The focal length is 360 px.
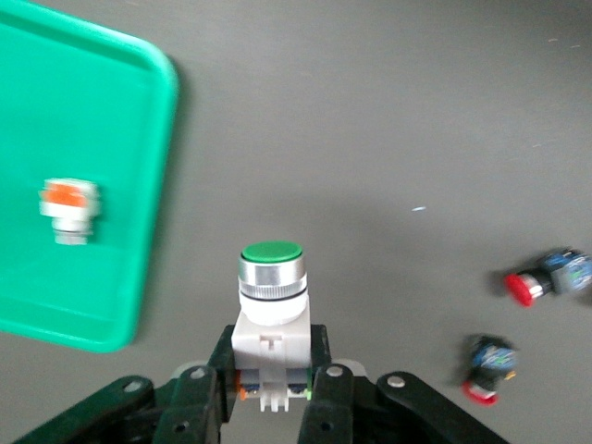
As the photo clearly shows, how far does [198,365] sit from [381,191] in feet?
0.95

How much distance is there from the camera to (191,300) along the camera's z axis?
1.345 feet

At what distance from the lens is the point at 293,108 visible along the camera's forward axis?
13.63 inches

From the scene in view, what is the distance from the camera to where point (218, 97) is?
1.123ft

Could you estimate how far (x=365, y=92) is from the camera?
0.34 meters

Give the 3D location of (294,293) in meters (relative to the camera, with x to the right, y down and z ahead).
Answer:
(-0.002, 0.027, 0.142)

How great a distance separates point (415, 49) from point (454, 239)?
197 mm

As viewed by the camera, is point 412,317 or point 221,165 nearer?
point 221,165

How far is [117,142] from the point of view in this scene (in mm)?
353

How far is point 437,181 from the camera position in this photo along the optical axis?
36.9cm

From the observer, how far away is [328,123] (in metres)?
0.35

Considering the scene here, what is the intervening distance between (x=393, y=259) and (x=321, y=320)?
0.361ft

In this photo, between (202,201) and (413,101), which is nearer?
(413,101)

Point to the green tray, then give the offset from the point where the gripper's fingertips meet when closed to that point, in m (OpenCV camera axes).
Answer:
(74, 166), offset (-0.217, -0.122, 0.196)

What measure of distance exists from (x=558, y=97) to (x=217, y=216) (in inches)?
14.07

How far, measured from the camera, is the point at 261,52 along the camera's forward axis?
33.0cm

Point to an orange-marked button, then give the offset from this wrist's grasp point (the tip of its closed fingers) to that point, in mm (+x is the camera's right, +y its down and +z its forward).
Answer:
(67, 209), offset (-213, -78, 180)

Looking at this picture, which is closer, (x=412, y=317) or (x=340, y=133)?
(x=340, y=133)

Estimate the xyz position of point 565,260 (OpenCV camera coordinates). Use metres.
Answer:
(0.282, 0.036, 0.375)
